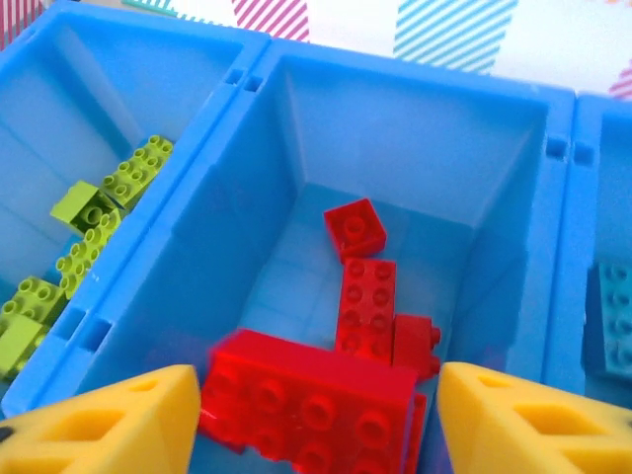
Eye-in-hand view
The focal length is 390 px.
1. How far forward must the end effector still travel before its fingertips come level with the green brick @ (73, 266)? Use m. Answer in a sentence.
The fingertips would come level with the green brick @ (73, 266) after a forward move of 0.158m.
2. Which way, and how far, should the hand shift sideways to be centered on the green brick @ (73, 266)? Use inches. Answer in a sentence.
The sideways correction needed to align the end effector with the green brick @ (73, 266) is 6.5in to the left.
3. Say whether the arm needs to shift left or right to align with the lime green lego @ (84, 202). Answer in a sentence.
Compared with the jaws, the lime green lego @ (84, 202) is off to the left.
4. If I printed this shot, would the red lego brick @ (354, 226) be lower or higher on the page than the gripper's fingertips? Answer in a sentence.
In the shot, the red lego brick @ (354, 226) appears higher than the gripper's fingertips.
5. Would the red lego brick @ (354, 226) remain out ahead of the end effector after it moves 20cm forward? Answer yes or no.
No.
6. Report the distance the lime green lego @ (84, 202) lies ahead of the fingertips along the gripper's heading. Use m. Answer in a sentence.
Counting only the direction the gripper points, the lime green lego @ (84, 202) is ahead of the jaw tips by 0.180m.
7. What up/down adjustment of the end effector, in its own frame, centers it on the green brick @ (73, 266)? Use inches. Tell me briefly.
Move 2.4in down.
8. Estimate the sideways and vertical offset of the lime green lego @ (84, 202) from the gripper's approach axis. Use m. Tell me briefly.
Move 0.159m to the left and 0.023m down.
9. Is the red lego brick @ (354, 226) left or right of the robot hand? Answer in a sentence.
With respect to the fingers, the red lego brick @ (354, 226) is located on the right.
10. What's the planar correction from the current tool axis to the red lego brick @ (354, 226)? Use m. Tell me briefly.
It's 0.026m to the right and 0.033m down.
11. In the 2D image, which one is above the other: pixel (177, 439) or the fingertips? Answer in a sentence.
The fingertips appear above pixel (177, 439) in the 2D image.
